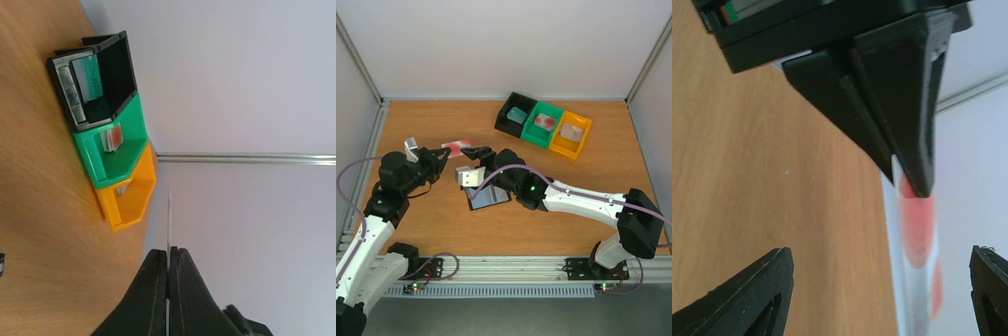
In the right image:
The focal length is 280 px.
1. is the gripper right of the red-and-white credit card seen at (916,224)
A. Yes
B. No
B. No
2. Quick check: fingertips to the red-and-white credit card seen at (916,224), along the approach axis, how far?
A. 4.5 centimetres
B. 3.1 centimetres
B. 3.1 centimetres
